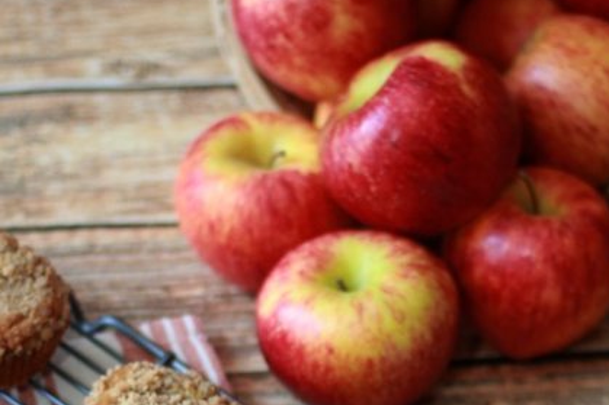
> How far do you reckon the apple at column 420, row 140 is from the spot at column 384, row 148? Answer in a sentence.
That's roughly 0.6 inches.
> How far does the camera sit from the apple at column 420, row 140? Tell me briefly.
Around 34.1 inches.
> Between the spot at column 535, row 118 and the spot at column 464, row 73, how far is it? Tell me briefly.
Roughly 2.7 inches.
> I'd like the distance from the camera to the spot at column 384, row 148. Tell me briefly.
Estimated at 34.3 inches.
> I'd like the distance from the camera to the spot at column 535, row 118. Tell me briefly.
Roughly 36.8 inches from the viewpoint.
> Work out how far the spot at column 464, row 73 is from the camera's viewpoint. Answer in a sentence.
I'd say 34.6 inches.
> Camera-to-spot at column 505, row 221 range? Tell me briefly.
Roughly 35.0 inches from the viewpoint.
